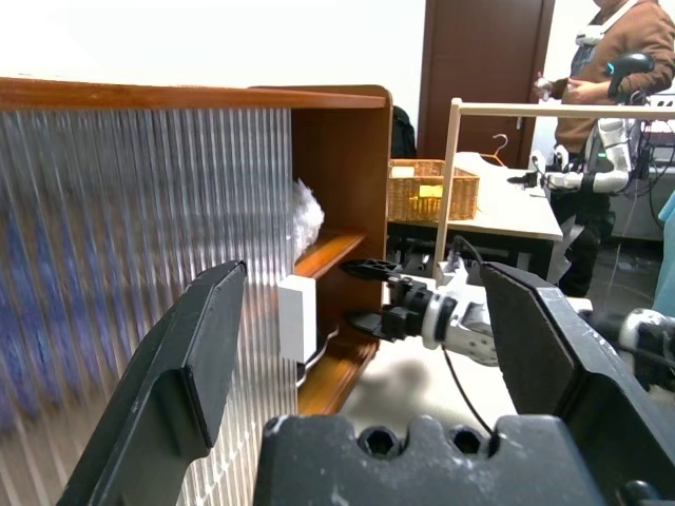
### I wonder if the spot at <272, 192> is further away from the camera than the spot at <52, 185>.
yes

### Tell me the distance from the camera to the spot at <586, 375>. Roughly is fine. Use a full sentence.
The distance between the lens and the spot at <586, 375> is 7cm.

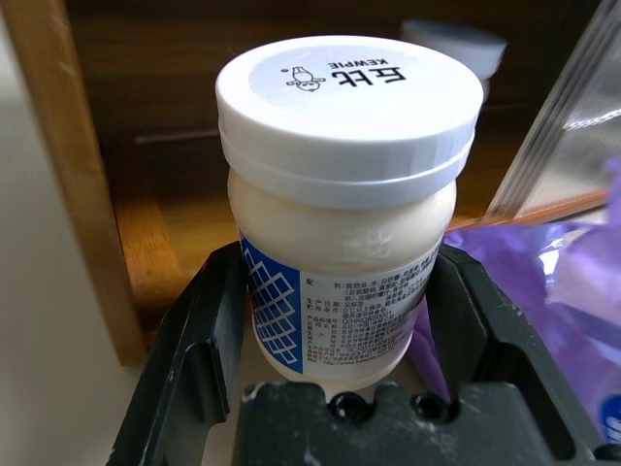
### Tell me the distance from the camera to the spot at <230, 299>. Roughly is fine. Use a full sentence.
The distance between the lens and the spot at <230, 299> is 9cm.

